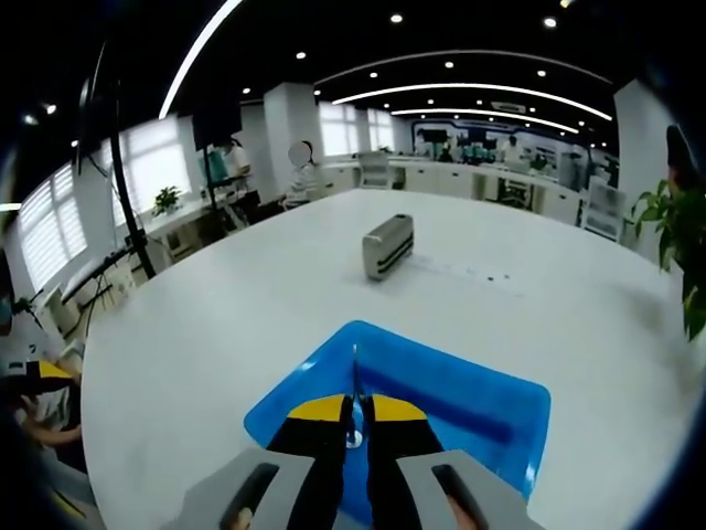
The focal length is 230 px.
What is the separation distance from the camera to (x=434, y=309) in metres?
0.273

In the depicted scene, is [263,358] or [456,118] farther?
[456,118]

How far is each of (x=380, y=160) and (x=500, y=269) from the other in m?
2.655

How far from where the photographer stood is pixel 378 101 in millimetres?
4809

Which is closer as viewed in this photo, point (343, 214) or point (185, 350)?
point (185, 350)

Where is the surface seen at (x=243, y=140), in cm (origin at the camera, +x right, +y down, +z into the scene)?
(-216.6, -274.9, 349.8)

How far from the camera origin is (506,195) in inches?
145.31

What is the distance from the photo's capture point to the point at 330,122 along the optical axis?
4.552m

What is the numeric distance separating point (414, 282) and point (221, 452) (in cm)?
31.2

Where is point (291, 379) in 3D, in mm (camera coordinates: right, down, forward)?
(-44, 66, 148)

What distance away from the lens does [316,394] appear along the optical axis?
165 millimetres

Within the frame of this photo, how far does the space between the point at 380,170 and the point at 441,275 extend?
8.731 feet

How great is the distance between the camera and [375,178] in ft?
8.844

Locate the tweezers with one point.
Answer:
(355, 378)

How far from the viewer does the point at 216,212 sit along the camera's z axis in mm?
1506

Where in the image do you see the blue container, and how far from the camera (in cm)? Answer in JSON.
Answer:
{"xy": [452, 403], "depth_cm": 15.7}

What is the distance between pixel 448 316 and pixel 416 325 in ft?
0.139

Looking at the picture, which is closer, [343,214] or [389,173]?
[343,214]

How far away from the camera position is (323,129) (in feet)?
14.743
